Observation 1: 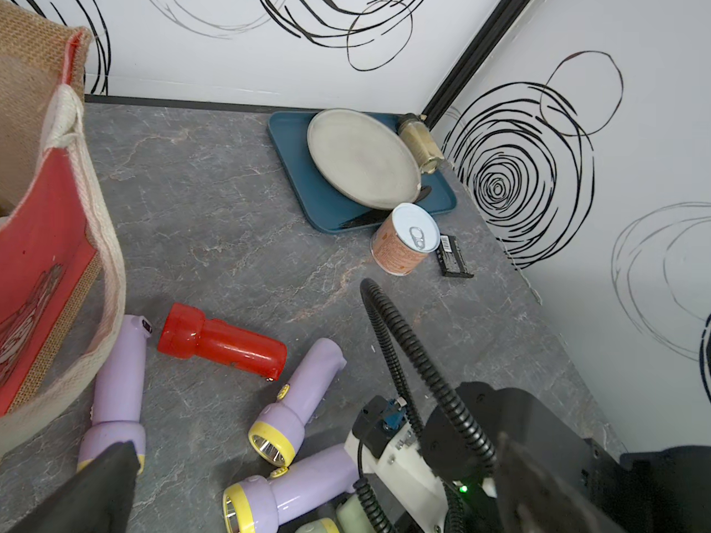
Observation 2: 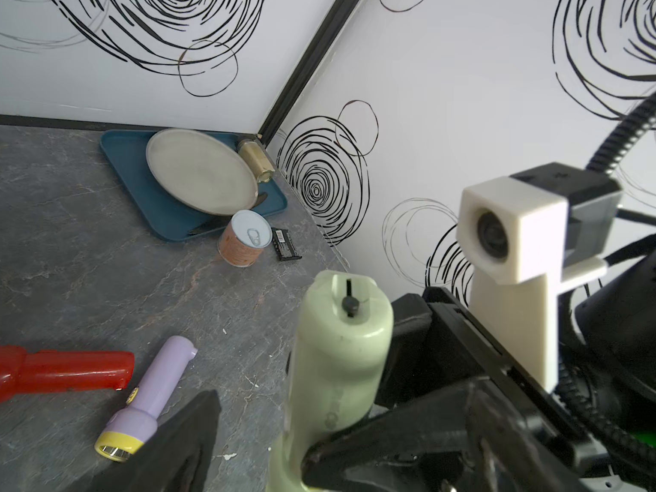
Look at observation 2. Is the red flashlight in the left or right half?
left
